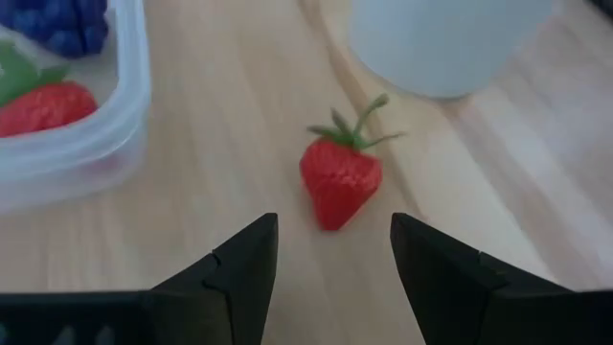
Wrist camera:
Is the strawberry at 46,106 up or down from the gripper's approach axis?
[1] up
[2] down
1
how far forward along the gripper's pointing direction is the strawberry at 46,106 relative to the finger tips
1.1cm
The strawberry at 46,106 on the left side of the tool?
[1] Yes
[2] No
1
